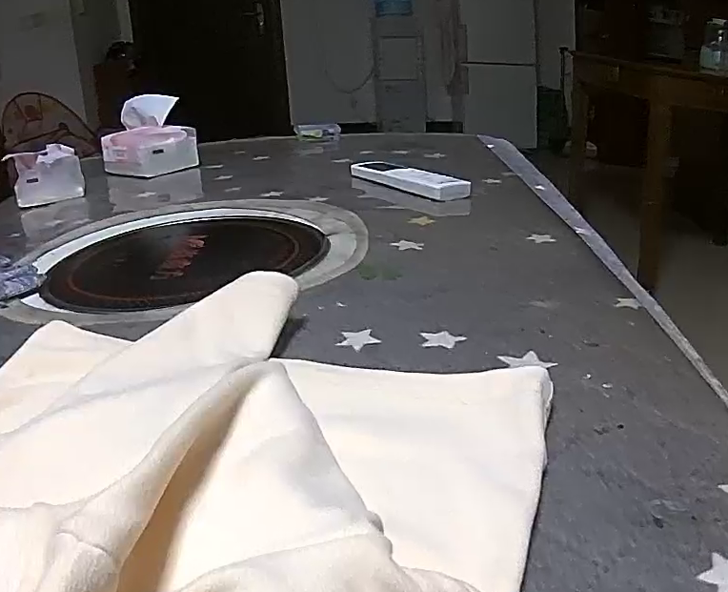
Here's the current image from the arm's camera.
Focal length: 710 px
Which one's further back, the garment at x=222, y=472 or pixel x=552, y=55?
Pixel x=552, y=55 is the farther one.
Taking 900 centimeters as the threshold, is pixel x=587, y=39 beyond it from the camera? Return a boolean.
False
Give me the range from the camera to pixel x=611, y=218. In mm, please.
That's 3251 millimeters.
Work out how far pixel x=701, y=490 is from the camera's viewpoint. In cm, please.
I'd estimate 27.1 centimeters.
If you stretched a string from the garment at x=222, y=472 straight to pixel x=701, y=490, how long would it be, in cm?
I'd say 19.9 centimeters.
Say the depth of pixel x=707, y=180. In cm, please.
304.5 centimeters from the camera.
